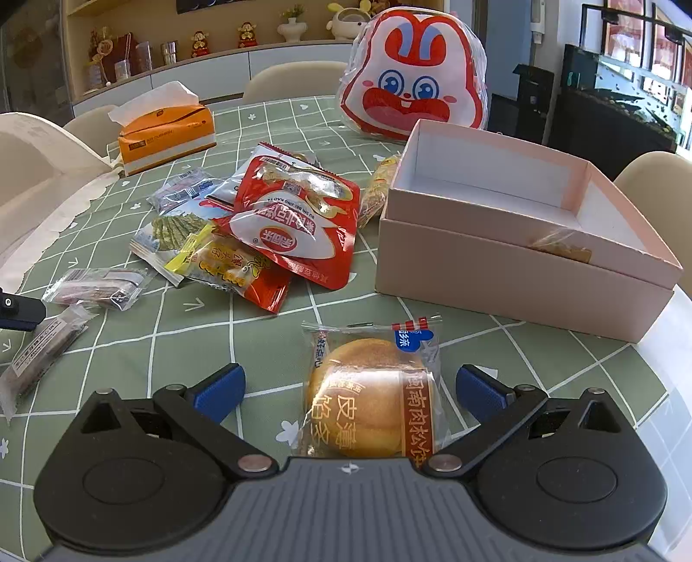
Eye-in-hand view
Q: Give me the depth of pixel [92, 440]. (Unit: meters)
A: 0.050 m
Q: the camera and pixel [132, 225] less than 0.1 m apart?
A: No
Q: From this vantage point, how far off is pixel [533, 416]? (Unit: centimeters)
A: 7.0 cm
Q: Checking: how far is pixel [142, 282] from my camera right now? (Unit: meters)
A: 0.207 m
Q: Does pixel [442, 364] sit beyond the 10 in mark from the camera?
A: No
